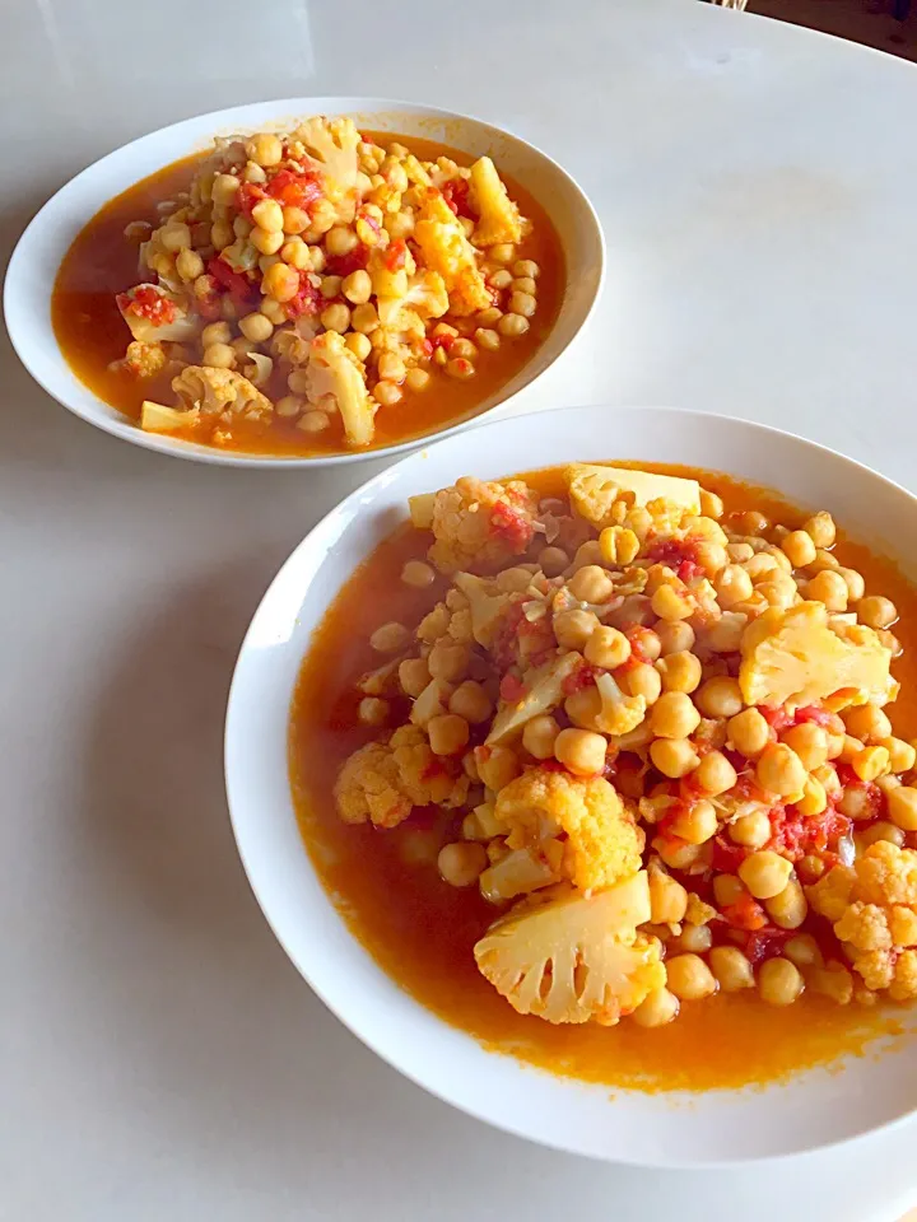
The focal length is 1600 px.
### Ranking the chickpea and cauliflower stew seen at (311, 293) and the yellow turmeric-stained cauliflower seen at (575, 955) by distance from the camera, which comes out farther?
the chickpea and cauliflower stew

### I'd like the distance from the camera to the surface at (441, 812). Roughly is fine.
48 centimetres

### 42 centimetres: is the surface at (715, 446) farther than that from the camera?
yes

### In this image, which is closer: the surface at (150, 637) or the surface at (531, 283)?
the surface at (150, 637)

